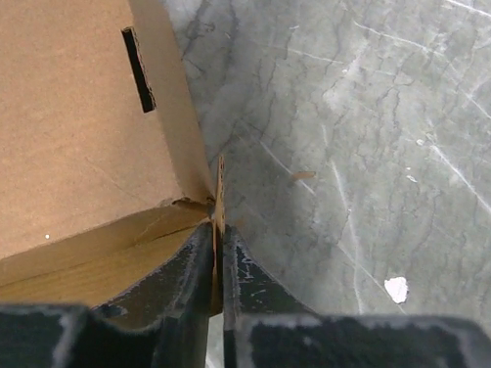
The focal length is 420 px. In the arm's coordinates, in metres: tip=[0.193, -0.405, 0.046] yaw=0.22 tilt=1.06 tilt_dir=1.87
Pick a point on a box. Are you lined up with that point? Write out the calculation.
Box: pixel (16, 177)
Where the gripper would land, going straight down: (231, 235)
Error right in the picture: about -0.064 m
Error up in the picture: about 0.016 m
Picture right, in the arm's axes = (cos(yaw), sin(yaw)) = (cos(0.22), sin(0.22)) = (0.976, 0.218)
Picture up, in the arm's axes = (-sin(yaw), cos(yaw)) = (-0.218, 0.976)
Move = error right * picture right + error up * picture up = -0.064 * (0.976, 0.218) + 0.016 * (-0.218, 0.976) = (-0.066, 0.002) m
Goal = tip + move = (0.193, -0.405) + (-0.066, 0.002) = (0.127, -0.403) m
Distance to move = sqrt((-0.066)^2 + 0.002^2) = 0.066 m
Lined up (within 0.02 m)? 0.066 >= 0.02, so no
